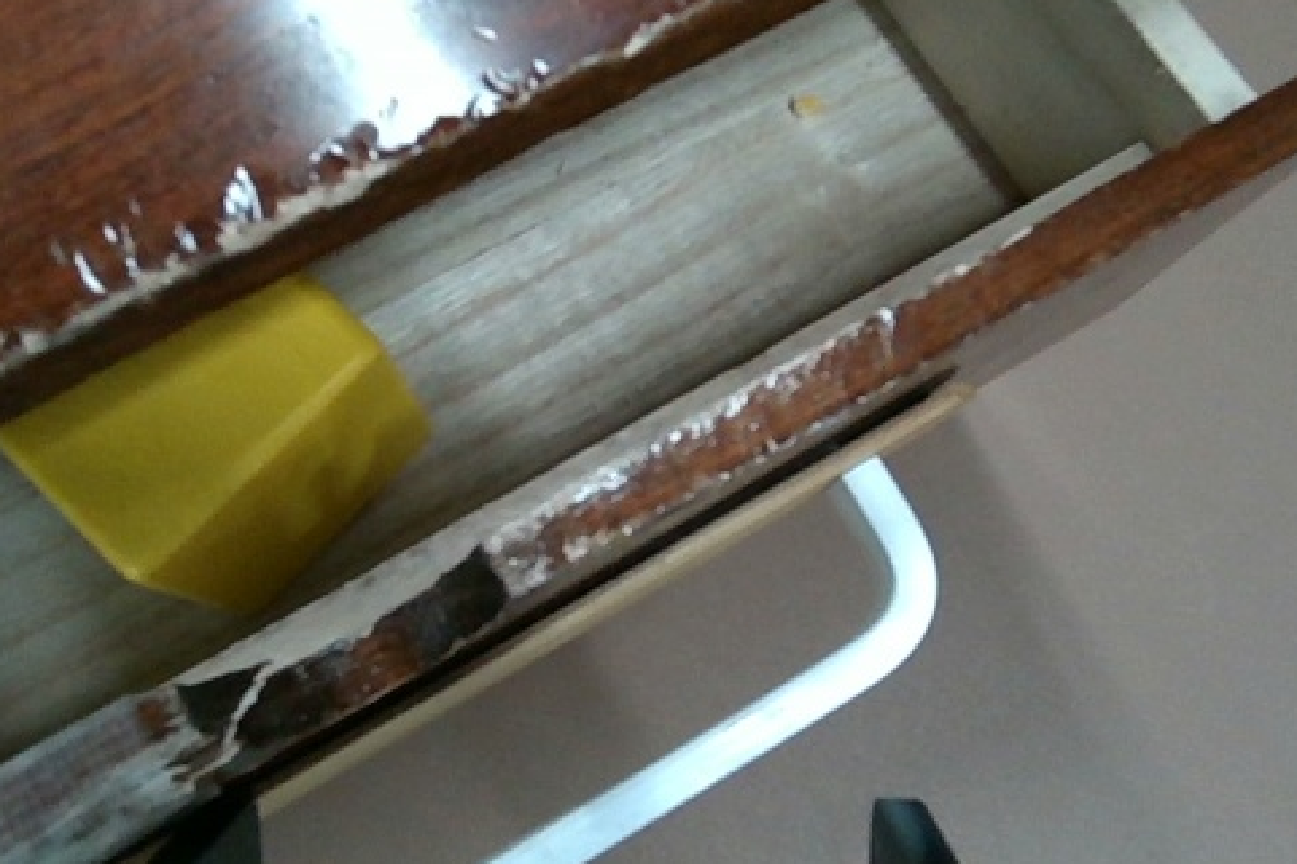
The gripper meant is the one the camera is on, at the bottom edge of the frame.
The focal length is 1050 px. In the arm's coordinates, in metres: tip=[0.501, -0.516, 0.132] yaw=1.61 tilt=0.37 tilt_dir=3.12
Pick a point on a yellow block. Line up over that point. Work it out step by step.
Yellow block: pixel (219, 456)
Where the gripper would land: (576, 834)
Offset right in the picture ≈ -0.048 m
Offset up in the picture ≈ 0.057 m
Picture right, in the arm's axes = (cos(yaw), sin(yaw)) = (cos(1.61), sin(1.61)) = (-0.039, 0.999)
Picture up, in the arm's axes = (-sin(yaw), cos(yaw)) = (-0.999, -0.039)
Move = offset right * picture right + offset up * picture up = -0.048 * (-0.039, 0.999) + 0.057 * (-0.999, -0.039) = (-0.055, -0.050) m
Target = tip + move = (0.501, -0.516) + (-0.055, -0.050) = (0.446, -0.566) m
Length of the move = sqrt((-0.055)^2 + (-0.050)^2) = 0.074 m
Lined up already (within 0.02 m)? 0.074 >= 0.02, so no
